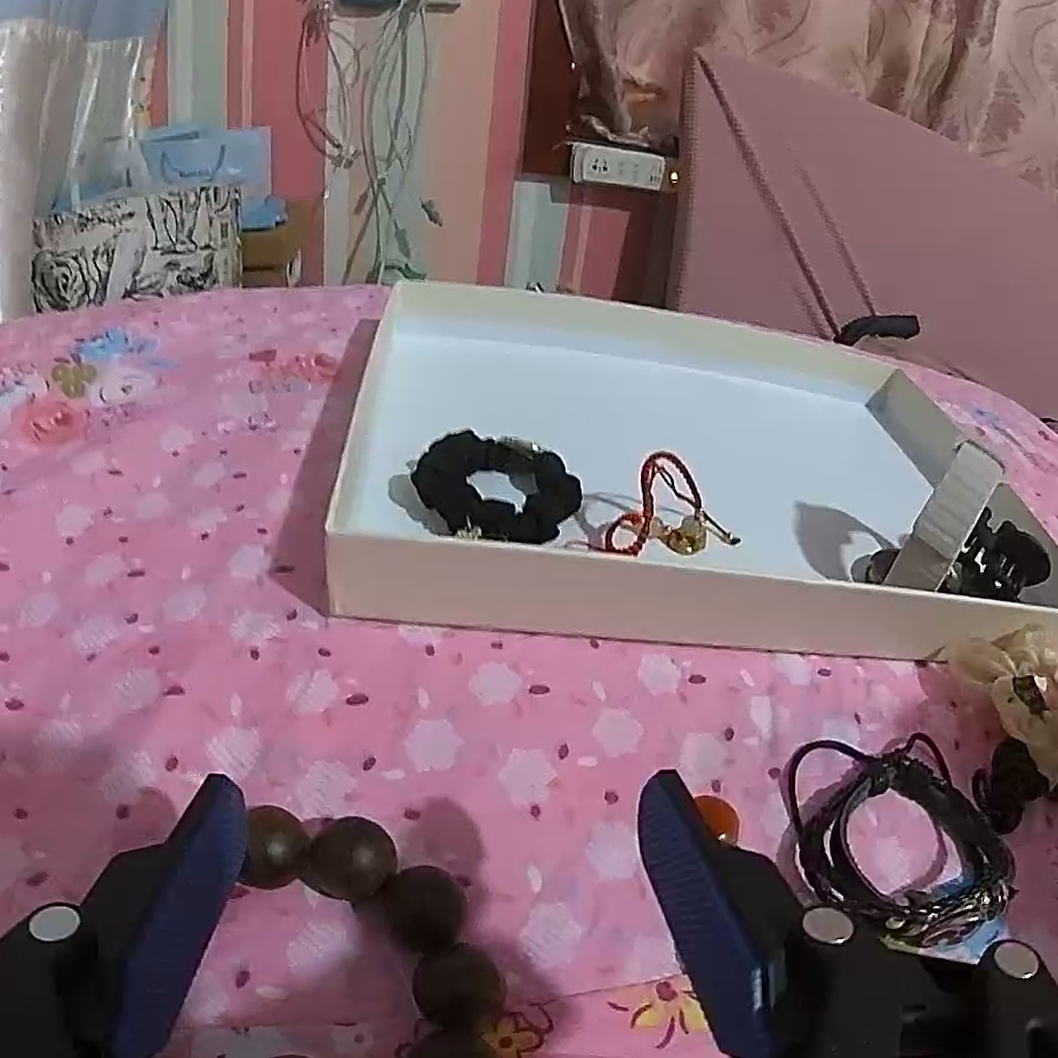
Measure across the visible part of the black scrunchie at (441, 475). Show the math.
Actual size ≈ 6.2 cm
Edge pixels: (412, 471), (577, 510)
Size in pixels = √((577 − 412)² + (510 − 471)²) = 170 px
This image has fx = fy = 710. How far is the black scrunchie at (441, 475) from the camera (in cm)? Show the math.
Distance from the camera = focal length × actual size / size in pixels = 710 × 6.2 / 170 = 25.9 cm
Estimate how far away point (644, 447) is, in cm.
31.0
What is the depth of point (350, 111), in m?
0.838
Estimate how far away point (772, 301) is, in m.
0.928
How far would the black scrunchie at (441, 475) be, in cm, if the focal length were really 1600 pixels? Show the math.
Distance from the camera = focal length × actual size / size in pixels = 1600 × 6.2 / 170 = 58.4 cm
